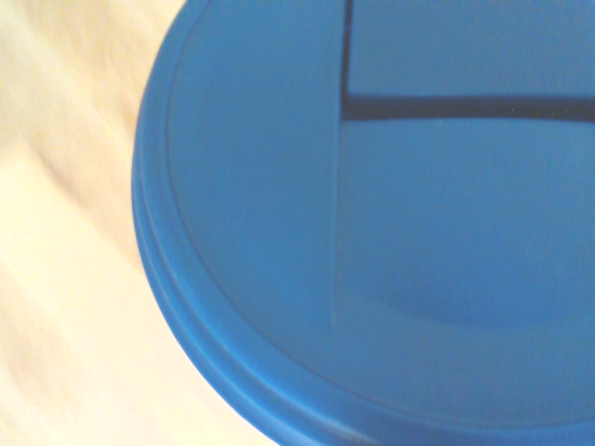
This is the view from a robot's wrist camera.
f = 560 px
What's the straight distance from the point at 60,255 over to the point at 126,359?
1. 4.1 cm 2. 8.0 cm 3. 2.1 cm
2.
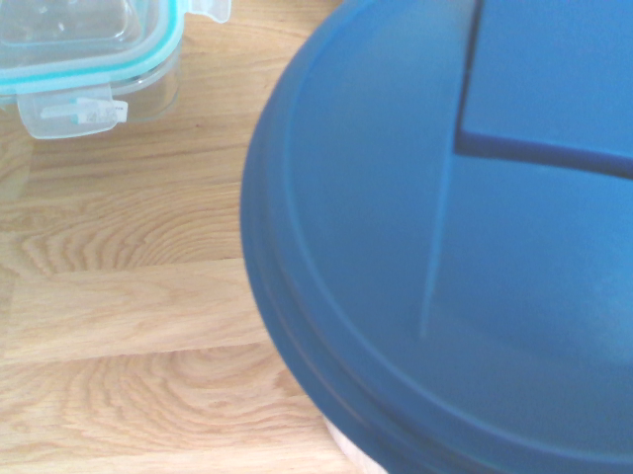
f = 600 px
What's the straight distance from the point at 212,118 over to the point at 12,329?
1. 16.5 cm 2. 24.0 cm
1.
